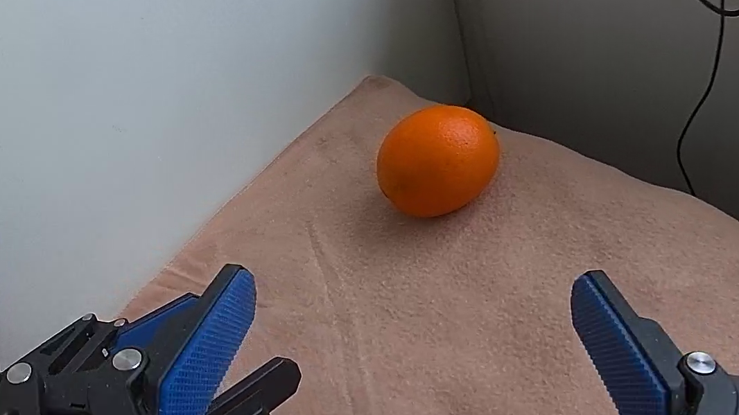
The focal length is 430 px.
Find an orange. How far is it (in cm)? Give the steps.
Location: (439, 157)
Edge pixels: (386, 197), (487, 122)
Size in the image = sqrt((487 - 386)^2 + (197 - 122)^2) = 126 px
Actual size ≈ 7.4 cm
Depth = focal length * actual size / size in the image = 430 * 7.4 / 126 = 25.3 cm
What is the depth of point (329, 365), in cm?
21.2
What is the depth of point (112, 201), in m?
0.227
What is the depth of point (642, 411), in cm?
6.5
